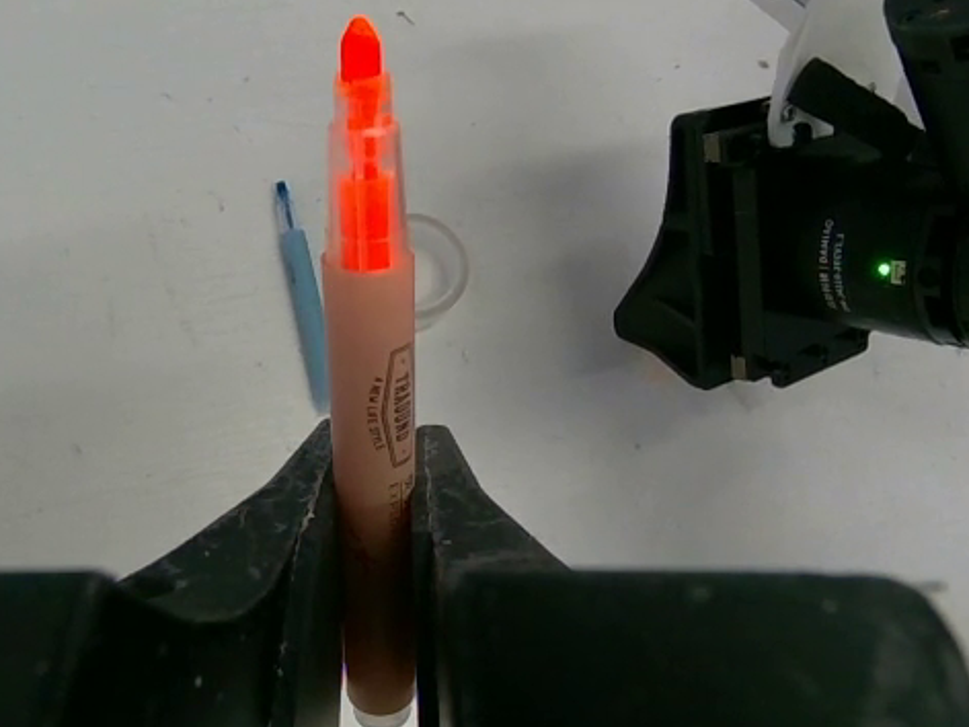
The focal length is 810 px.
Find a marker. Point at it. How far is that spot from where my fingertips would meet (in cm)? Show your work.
Where the fingertips would meet: pixel (386, 441), depth ≈ 14.9 cm
Marker: pixel (370, 255), depth ≈ 9.2 cm
Forward = object depth − fingertip depth = 9.2 − 14.9 = -5.7 cm
Right of the fingertips ≈ 0.0 cm
Down from the fingertips ≈ -2.7 cm
Total distance = √(forward² + right² + down²) = √((-5.7)² + 0.0² + (-2.7)²) = 6.3 cm
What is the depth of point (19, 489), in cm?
30.8
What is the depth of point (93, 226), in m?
0.342
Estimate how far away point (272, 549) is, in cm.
8.8
